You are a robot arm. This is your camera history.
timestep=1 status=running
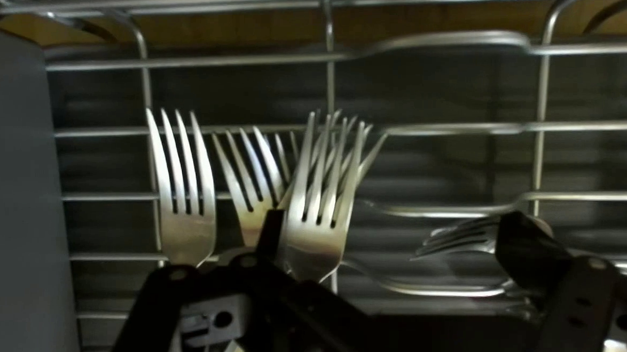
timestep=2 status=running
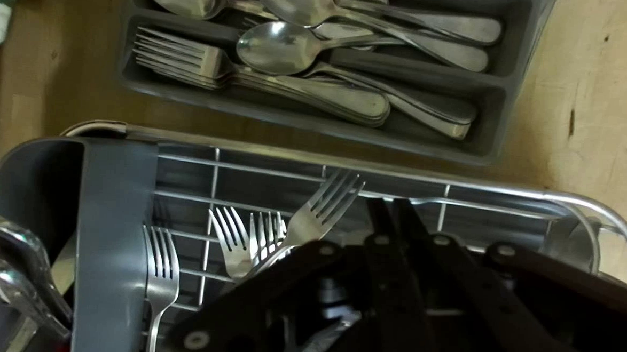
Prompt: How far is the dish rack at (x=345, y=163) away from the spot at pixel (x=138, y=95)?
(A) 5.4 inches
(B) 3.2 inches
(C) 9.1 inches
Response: (C)

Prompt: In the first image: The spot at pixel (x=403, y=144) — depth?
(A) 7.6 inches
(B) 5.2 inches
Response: (A)

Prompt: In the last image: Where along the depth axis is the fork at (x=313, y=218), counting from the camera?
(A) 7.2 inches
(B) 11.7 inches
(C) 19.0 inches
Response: (B)

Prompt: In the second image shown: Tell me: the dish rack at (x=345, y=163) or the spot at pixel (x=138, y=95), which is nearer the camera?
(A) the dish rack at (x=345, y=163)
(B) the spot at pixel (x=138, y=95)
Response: (A)

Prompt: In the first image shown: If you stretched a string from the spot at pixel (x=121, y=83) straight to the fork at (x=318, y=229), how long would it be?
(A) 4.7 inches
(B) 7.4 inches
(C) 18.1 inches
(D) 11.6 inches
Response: (A)

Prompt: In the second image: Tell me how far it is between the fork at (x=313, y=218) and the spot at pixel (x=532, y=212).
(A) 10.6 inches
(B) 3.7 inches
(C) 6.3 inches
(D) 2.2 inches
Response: (C)

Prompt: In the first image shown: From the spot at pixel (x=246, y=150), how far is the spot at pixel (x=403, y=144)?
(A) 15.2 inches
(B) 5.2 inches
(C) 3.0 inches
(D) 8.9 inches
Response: (C)

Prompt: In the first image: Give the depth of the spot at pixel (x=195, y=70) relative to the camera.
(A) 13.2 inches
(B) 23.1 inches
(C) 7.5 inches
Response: (C)

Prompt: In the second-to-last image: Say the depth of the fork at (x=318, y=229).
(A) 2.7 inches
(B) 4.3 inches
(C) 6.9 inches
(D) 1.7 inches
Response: (C)

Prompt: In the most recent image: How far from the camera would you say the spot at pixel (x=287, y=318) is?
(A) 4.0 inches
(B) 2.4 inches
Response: (A)

